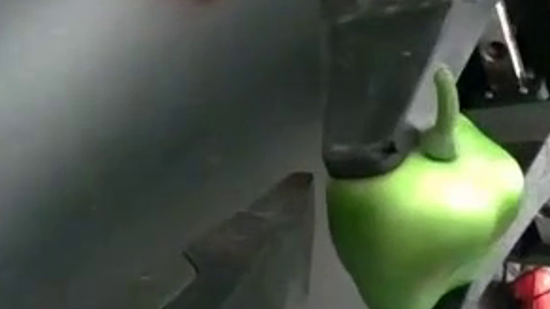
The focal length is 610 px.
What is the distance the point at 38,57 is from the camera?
1.077 ft

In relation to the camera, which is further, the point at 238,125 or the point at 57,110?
the point at 238,125

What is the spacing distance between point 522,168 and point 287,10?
1.164 feet

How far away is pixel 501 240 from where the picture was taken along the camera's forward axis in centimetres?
11.3

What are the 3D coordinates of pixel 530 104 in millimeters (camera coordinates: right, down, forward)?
(71, -14, 162)

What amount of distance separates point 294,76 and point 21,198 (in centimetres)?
20.7

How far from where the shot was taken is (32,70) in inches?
12.75

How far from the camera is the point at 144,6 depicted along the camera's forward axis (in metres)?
0.38

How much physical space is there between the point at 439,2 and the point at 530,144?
5.0 cm

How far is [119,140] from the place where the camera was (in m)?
0.34

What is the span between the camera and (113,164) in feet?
1.09

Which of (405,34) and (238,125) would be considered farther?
(238,125)

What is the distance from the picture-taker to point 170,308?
67mm

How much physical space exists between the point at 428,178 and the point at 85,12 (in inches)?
11.65

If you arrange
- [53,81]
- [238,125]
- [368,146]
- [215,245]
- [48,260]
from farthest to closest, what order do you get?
1. [238,125]
2. [53,81]
3. [48,260]
4. [368,146]
5. [215,245]

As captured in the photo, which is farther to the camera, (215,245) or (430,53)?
(430,53)

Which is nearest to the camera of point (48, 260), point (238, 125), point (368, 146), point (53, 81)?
point (368, 146)

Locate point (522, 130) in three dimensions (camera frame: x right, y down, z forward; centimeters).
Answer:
(6.3, -0.6, 15.0)

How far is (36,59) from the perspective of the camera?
1.074ft

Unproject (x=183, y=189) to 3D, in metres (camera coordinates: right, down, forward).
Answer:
(-0.047, 0.018, 0.353)

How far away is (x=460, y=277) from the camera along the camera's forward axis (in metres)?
0.11

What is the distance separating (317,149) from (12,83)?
0.20m

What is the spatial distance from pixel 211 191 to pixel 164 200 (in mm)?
31
